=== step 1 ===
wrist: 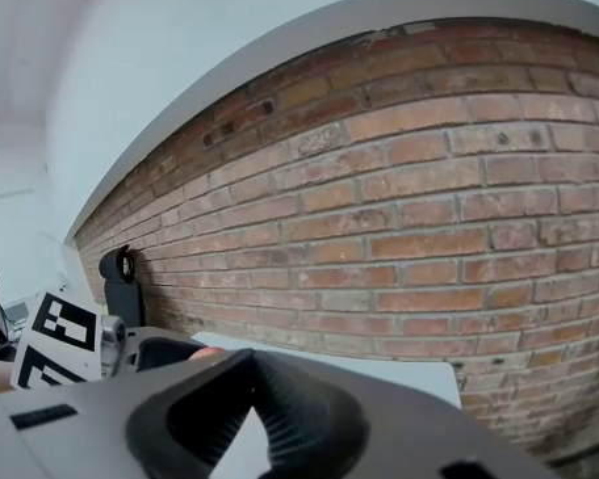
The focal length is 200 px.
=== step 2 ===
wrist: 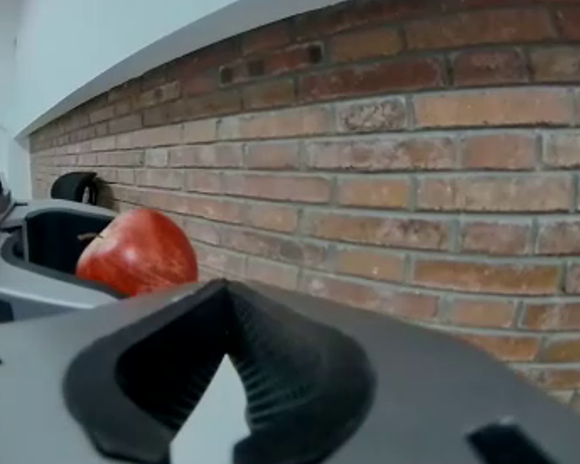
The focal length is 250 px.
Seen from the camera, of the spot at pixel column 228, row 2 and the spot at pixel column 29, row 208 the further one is the spot at pixel column 228, row 2.
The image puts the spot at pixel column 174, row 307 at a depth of 8.7 centimetres.
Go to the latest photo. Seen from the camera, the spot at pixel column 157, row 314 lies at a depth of 7.9 centimetres.
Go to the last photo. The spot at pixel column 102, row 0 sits 35.3 centimetres from the camera.
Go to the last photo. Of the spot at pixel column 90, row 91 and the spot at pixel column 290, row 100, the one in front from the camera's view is the spot at pixel column 290, row 100.
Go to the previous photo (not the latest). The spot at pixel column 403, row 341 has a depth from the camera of 40.0 centimetres.
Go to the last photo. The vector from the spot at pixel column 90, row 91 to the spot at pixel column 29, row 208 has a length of 70.0 centimetres.
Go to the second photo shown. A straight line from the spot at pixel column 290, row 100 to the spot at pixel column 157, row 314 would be 40.7 centimetres long.
